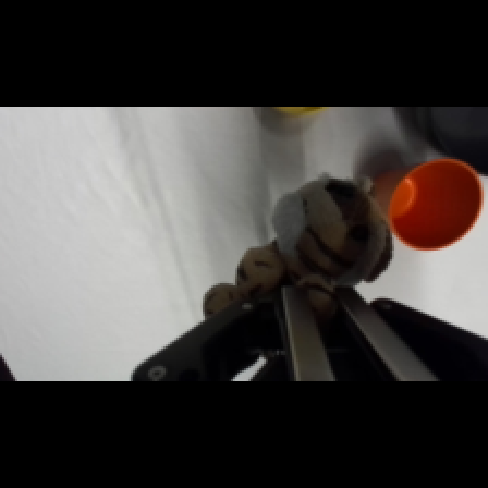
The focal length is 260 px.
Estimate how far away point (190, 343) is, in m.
0.090
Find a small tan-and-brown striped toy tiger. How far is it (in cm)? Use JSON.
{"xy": [332, 232], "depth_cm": 11.8}
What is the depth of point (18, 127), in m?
0.297
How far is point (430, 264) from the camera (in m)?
0.327
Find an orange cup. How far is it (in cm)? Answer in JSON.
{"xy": [432, 205], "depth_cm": 27.7}
